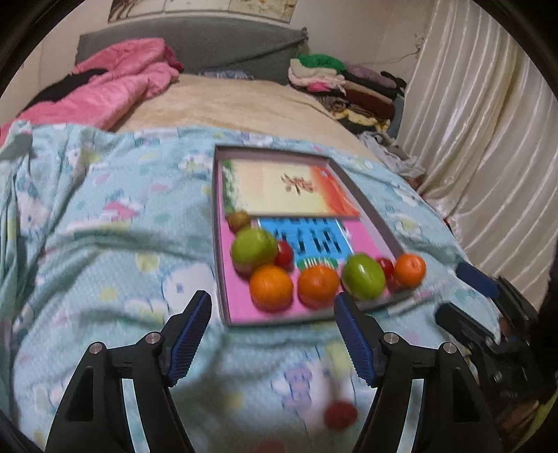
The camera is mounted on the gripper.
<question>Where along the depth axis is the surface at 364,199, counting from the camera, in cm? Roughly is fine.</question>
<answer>32</answer>
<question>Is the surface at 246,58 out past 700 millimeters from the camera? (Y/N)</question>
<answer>Y</answer>
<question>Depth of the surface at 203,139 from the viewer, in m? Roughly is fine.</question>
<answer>0.38</answer>
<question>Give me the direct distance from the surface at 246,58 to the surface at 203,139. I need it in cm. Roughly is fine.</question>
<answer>163</answer>
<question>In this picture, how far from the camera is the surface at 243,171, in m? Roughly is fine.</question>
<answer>0.32</answer>
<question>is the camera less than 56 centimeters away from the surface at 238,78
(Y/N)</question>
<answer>N</answer>
